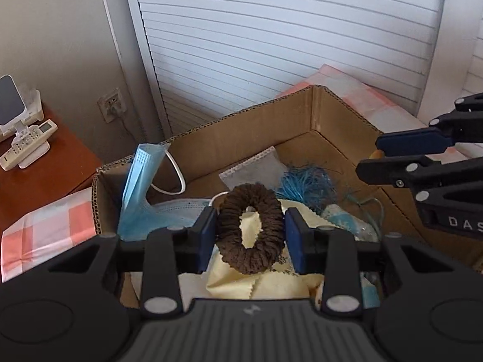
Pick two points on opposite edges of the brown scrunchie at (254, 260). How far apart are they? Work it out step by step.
Physical size ~ 4.2 cm
Edge pixels: (250, 183), (250, 274)
Size in the image = 274 - 183 = 91 px
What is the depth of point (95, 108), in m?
0.823
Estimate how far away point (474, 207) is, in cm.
10.1
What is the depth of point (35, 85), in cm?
64.3
